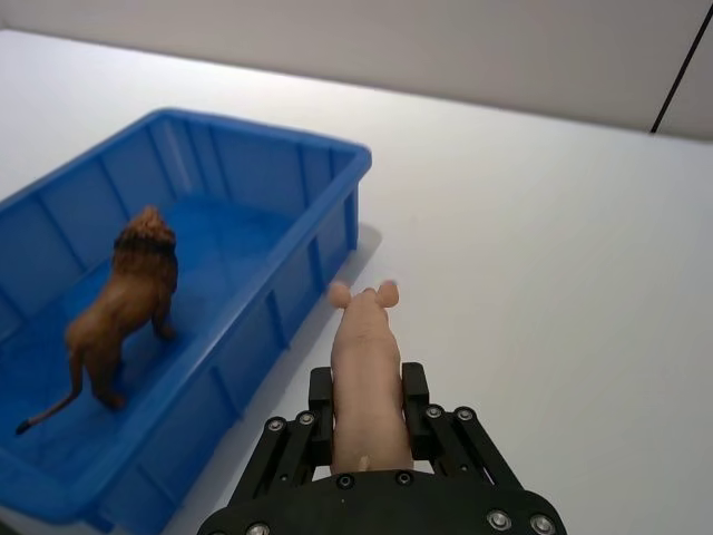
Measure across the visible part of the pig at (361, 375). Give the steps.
True size ≈ 2.5 cm
Edges: (332, 378), (400, 373)
Size in the image = sqrt((400 - 332)^2 + (378 - 373)^2) = 68 px
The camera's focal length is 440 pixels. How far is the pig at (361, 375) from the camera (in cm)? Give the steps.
Distance = focal length * true size / size in the image = 440 * 2.5 / 68 = 16.2 cm
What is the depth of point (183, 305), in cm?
28.6
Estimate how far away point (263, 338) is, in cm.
22.6
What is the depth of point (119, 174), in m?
0.308
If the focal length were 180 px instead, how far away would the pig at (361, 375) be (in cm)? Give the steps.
Distance = focal length * true size / size in the image = 180 * 2.5 / 68 = 6.6 cm
